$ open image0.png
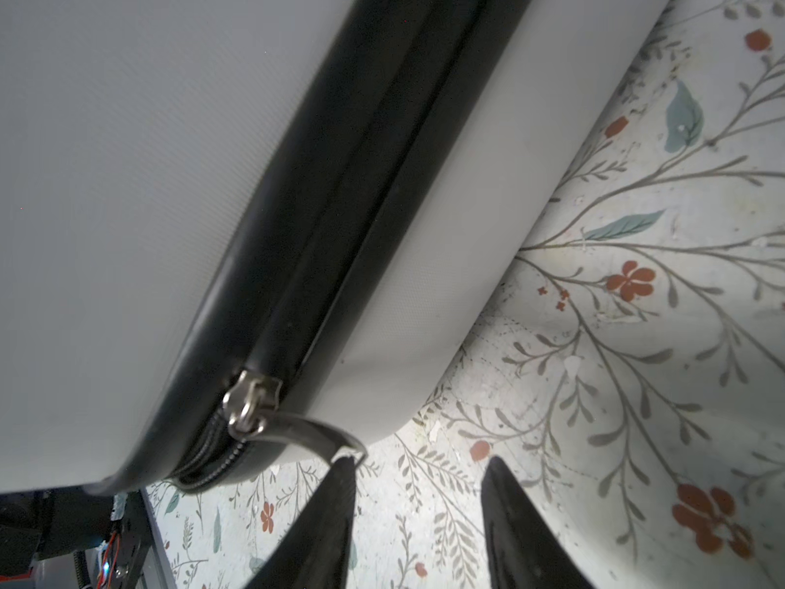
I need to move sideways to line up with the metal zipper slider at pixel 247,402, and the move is 3.8 centimeters to the left.
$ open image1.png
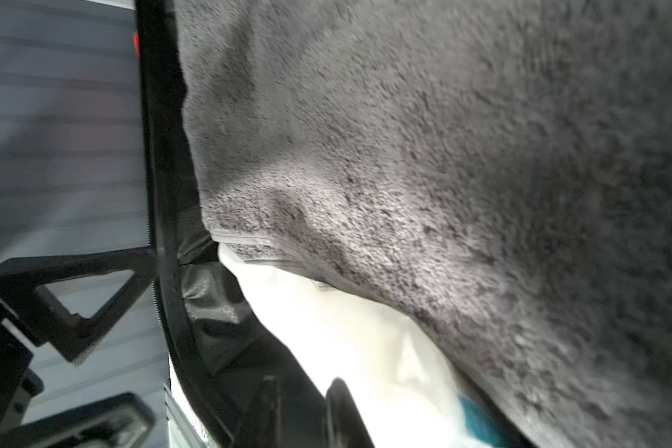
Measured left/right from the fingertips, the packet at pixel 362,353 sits 2.6 centimeters to the right.
